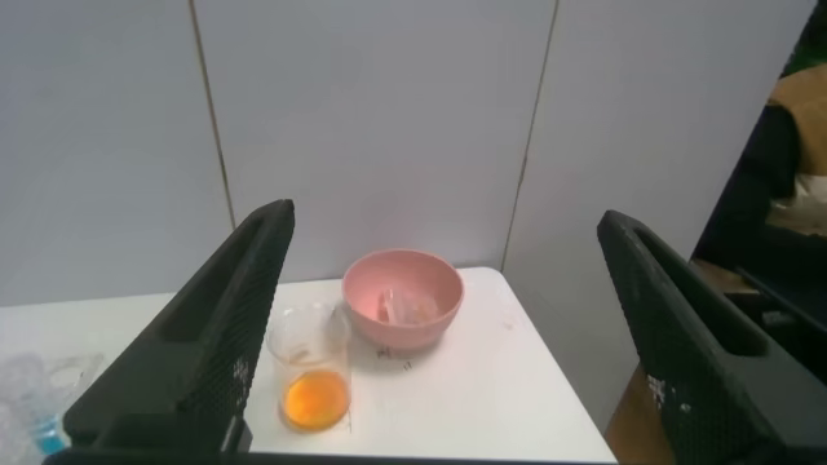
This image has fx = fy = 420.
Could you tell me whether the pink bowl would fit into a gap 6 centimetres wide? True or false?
false
